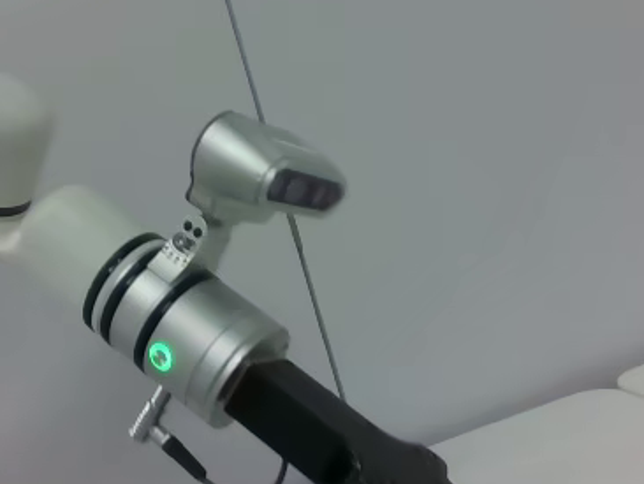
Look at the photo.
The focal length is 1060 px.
distance from camera to pixel (322, 141) = 31.1 in
pixel (250, 85)–pixel (481, 444) distance = 12.4 in
pixel (51, 345) distance to camera = 29.3 in
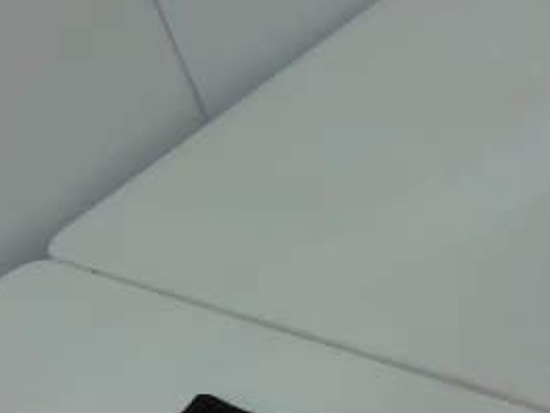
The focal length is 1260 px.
distance from camera to pixel (82, 151) = 36.3 in
pixel (282, 253)–pixel (534, 32) distance = 10.5 in
pixel (430, 172) distance to camera = 30.1 in
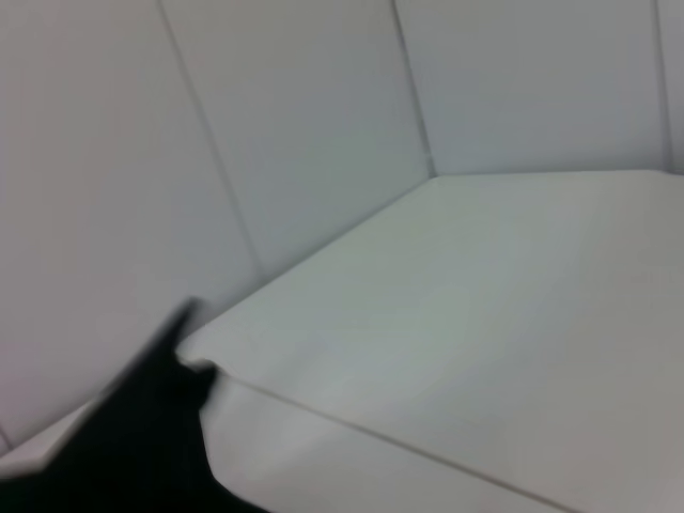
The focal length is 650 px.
distance from camera to pixel (556, 433) = 19.5 in
pixel (366, 142)–pixel (385, 472) distance = 25.2 in
pixel (499, 174) distance to camera = 41.8 in
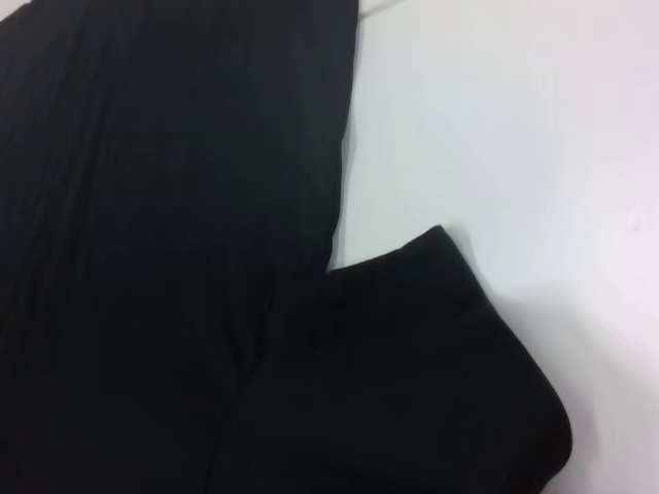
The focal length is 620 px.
distance from camera to pixel (420, 32) = 12.9 in
pixel (576, 45)–pixel (87, 459) distance = 11.8 in
pixel (562, 453) distance to camera = 7.9 in
